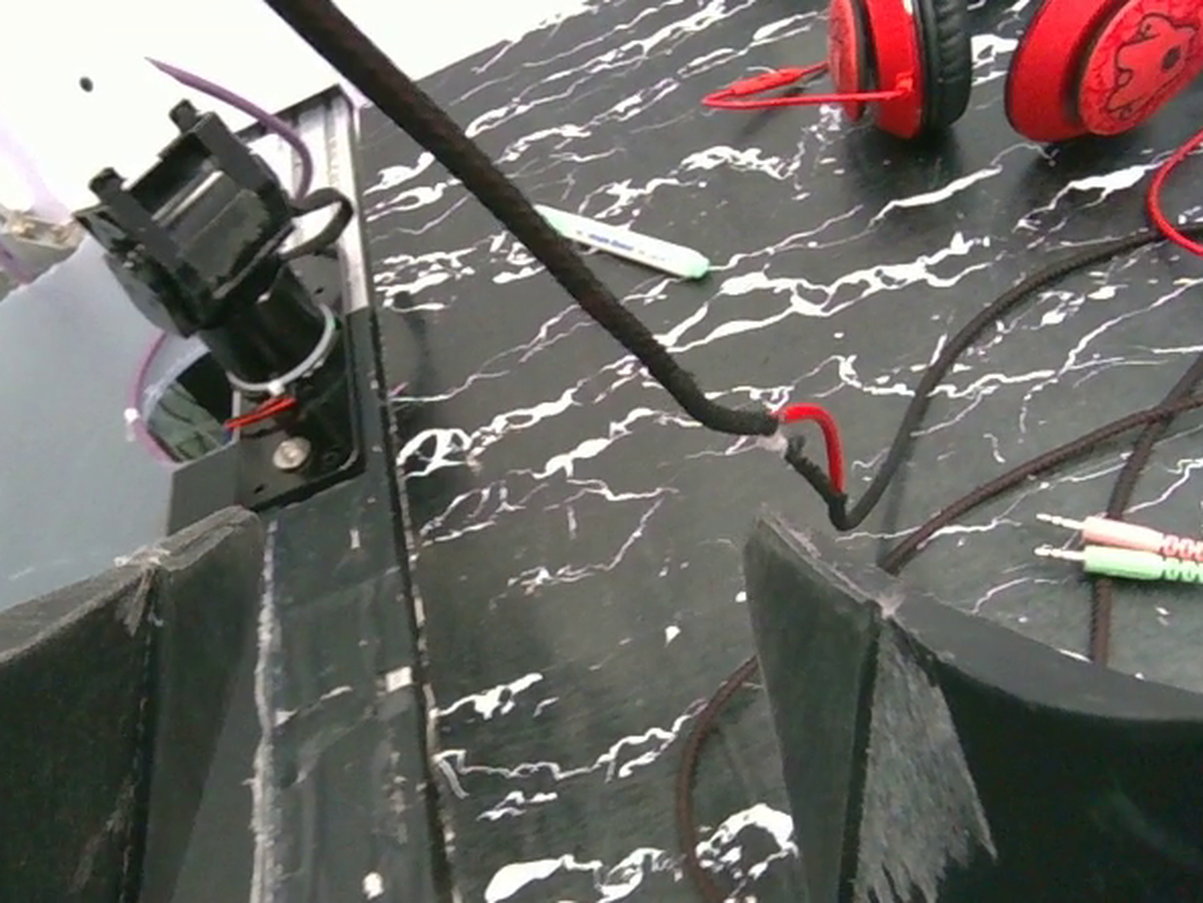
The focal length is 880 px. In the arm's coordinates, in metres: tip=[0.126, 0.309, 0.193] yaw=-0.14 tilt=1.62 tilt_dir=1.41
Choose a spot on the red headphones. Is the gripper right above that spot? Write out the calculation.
Red headphones: at (1132, 23)
Spot straight below the gripper: (714, 846)
Error right in the image: about 0.220 m
Error up in the image: about 0.253 m
Image right, in the arm's axes = (cos(yaw), sin(yaw)) = (cos(-0.14), sin(-0.14)) = (0.990, -0.140)
Image up, in the arm's axes = (-sin(yaw), cos(yaw)) = (0.140, 0.990)
Move = error right * image right + error up * image up = 0.220 * (0.990, -0.140) + 0.253 * (0.140, 0.990) = (0.253, 0.220) m
Goal = tip + move = (0.126, 0.309) + (0.253, 0.220) = (0.379, 0.529) m
Length of the move = sqrt(0.253^2 + 0.220^2) = 0.335 m
Lined up (within 0.02 m)? 0.335 >= 0.02, so no
